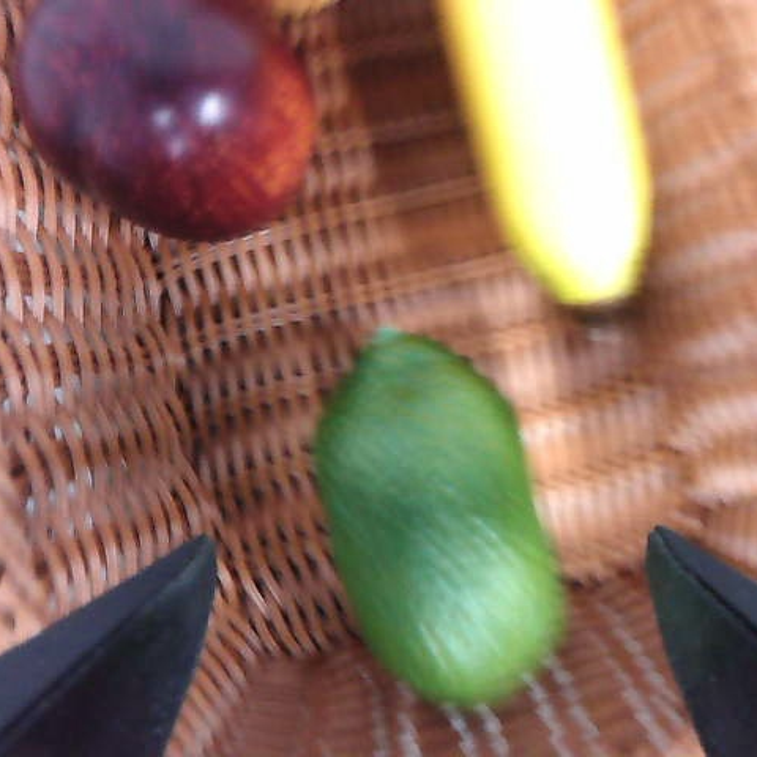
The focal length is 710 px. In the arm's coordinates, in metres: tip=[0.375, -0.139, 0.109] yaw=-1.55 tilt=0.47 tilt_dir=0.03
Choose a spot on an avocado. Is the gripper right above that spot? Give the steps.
Avocado: pixel (436, 519)
Spot straight below the gripper: (440, 537)
Offset right in the image ≈ -0.001 m
Offset up in the image ≈ 0.004 m
Image right, in the arm's axes = (cos(yaw), sin(yaw)) = (cos(-1.55), sin(-1.55)) = (0.021, -1.000)
Image up, in the arm's axes = (-sin(yaw), cos(yaw)) = (1.000, 0.021)
Move = offset right × image right + offset up × image up = -0.001 × (0.021, -1.000) + 0.004 × (1.000, 0.021) = (0.004, 0.001) m
Goal = tip + move = (0.375, -0.139) + (0.004, 0.001) = (0.379, -0.138) m
Length of the move = √(0.004² + 0.001²) = 0.004 m
Lined up (within 0.02 m)? 0.004 < 0.02, so yes
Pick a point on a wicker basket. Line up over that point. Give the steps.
Wicker basket: pixel (76, 442)
Spot straight below the gripper: (440, 537)
Offset right in the image ≈ -0.083 m
Offset up in the image ≈ 0.021 m
Image right, in the arm's axes = (cos(yaw), sin(yaw)) = (cos(-1.55), sin(-1.55)) = (0.021, -1.000)
Image up, in the arm's axes = (-sin(yaw), cos(yaw)) = (1.000, 0.021)
Move = offset right × image right + offset up × image up = -0.083 × (0.021, -1.000) + 0.021 × (1.000, 0.021) = (0.019, 0.083) m
Goal = tip + move = (0.375, -0.139) + (0.019, 0.083) = (0.394, -0.056) m
Length of the move = √(0.019² + 0.083²) = 0.085 m
Lined up to begin with (within 0.02 m)? 0.085 ≥ 0.02, so no
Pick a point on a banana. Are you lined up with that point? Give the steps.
Banana: pixel (549, 136)
Spot straight below the gripper: (440, 537)
Offset right in the image ≈ 0.026 m
Offset up in the image ≈ 0.090 m
Image right, in the arm's axes = (cos(yaw), sin(yaw)) = (cos(-1.55), sin(-1.55)) = (0.021, -1.000)
Image up, in the arm's axes = (-sin(yaw), cos(yaw)) = (1.000, 0.021)
Move = offset right × image right + offset up × image up = 0.026 × (0.021, -1.000) + 0.090 × (1.000, 0.021) = (0.091, -0.024) m
Goal = tip + move = (0.375, -0.139) + (0.091, -0.024) = (0.466, -0.163) m
Length of the move = √(0.091² + (-0.024)²) = 0.094 m
Lined up (within 0.02 m)? 0.094 ≥ 0.02, so no
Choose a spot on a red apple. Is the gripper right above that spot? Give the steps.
Red apple: pixel (163, 112)
Spot straight below the gripper: (440, 537)
Offset right in the image ≈ -0.056 m
Offset up in the image ≈ 0.087 m
Image right, in the arm's axes = (cos(yaw), sin(yaw)) = (cos(-1.55), sin(-1.55)) = (0.021, -1.000)
Image up, in the arm's axes = (-sin(yaw), cos(yaw)) = (1.000, 0.021)
Move = offset right × image right + offset up × image up = -0.056 × (0.021, -1.000) + 0.087 × (1.000, 0.021) = (0.086, 0.058) m
Goal = tip + move = (0.375, -0.139) + (0.086, 0.058) = (0.461, -0.081) m
Length of the move = √(0.086² + 0.058²) = 0.104 m
Lined up (within 0.02 m)? 0.104 ≥ 0.02, so no
